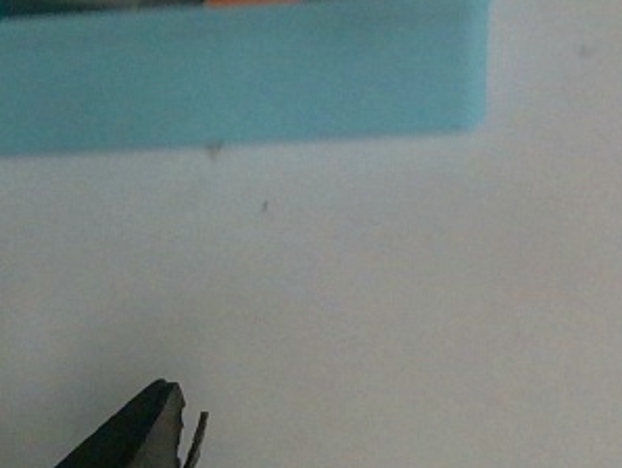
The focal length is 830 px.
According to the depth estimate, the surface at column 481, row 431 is three hundred fifty-one millimetres from the camera.
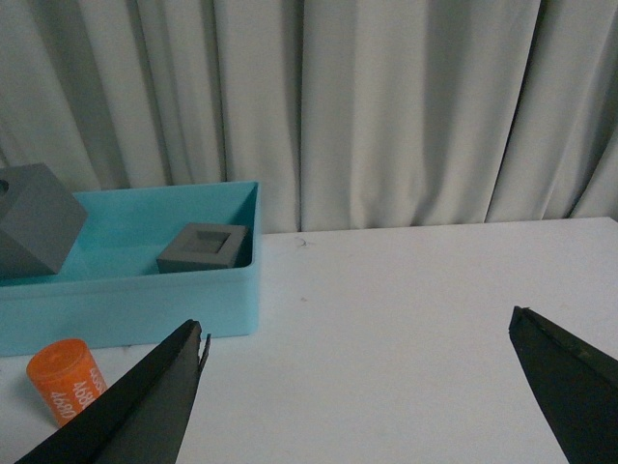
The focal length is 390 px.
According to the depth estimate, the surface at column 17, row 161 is five hundred sixty-one millimetres from the camera.
